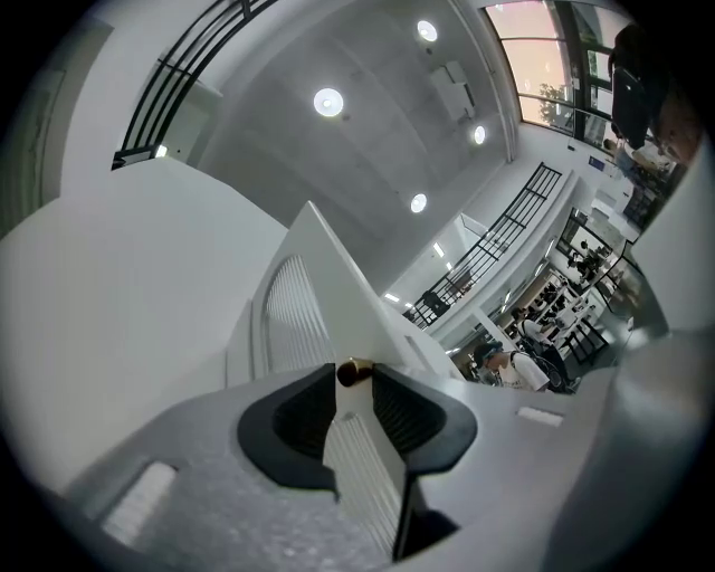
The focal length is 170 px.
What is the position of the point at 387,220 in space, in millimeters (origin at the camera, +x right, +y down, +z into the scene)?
(1001, -2034, 5214)

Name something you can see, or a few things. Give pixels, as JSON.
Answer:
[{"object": "cabinet door", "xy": [293, 318]}]

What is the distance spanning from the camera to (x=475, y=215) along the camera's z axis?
4.737 metres

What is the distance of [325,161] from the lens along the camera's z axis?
3666 mm

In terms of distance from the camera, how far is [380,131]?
3506 mm

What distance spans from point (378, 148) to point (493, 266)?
4393 millimetres

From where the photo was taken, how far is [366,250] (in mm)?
5787

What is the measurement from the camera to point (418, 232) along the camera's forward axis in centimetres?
565.5

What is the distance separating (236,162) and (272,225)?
3.235 meters

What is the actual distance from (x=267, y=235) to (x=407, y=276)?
518.7cm

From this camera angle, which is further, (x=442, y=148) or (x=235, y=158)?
(x=442, y=148)

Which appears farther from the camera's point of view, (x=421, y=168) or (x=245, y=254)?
(x=421, y=168)

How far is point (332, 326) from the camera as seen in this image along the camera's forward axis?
0.153 m

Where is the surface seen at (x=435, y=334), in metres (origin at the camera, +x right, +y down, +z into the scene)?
(2.179, 1.415, 4.299)

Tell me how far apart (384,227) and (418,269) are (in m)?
1.908

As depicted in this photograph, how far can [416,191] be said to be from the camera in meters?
4.877

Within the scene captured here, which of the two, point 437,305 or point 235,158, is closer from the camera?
point 235,158

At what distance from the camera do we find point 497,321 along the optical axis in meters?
4.537
